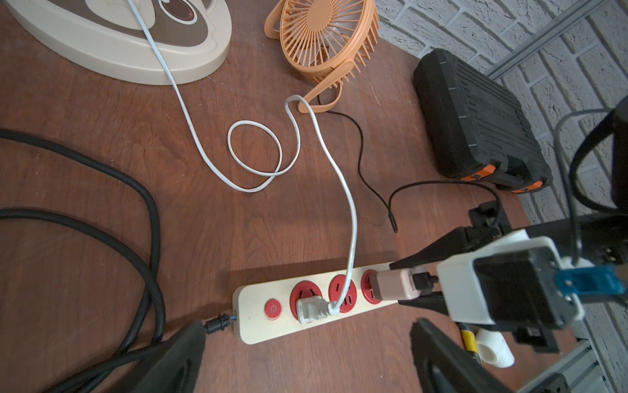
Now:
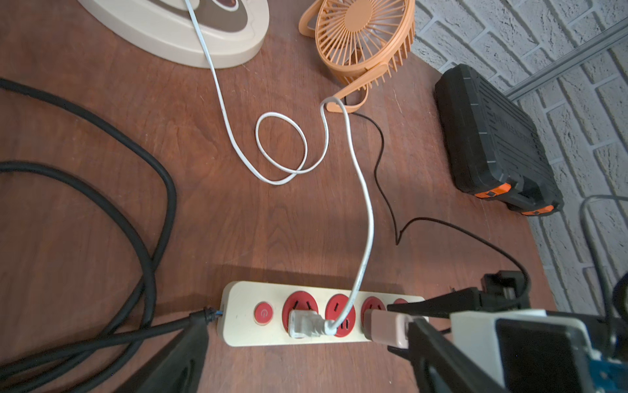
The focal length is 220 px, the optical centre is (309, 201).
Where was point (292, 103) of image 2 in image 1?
[263, 109]
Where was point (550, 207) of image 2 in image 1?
[539, 183]
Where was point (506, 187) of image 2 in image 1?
[491, 168]
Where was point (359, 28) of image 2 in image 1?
[321, 28]
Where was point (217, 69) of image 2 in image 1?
[180, 84]
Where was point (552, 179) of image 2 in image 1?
[539, 155]
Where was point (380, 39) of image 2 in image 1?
[342, 36]
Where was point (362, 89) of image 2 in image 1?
[334, 87]
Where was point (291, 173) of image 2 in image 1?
[269, 176]
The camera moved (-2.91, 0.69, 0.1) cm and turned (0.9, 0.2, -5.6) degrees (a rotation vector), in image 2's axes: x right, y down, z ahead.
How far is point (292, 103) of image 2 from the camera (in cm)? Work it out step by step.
Same point in image 1: (263, 109)
Lens distortion: small, but non-square pixels can throw off triangulation
Depth ~ 29.4 cm
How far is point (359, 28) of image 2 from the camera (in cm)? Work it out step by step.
Same point in image 1: (321, 28)
Lens distortion: small, but non-square pixels can throw off triangulation
Depth ~ 27.8 cm
